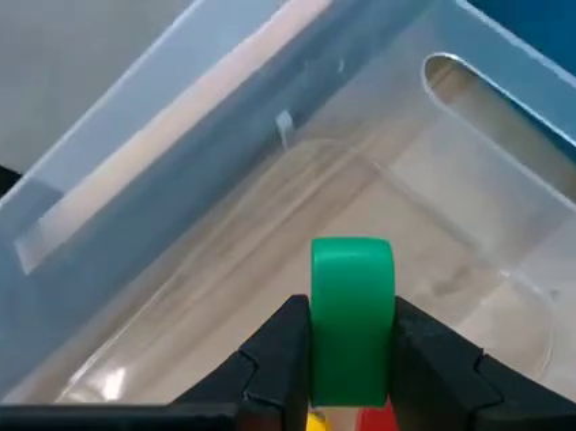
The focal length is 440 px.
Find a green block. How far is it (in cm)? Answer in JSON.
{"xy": [350, 260], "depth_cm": 9.0}
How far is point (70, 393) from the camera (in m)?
0.160
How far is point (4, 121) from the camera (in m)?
0.188
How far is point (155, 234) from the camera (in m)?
0.161
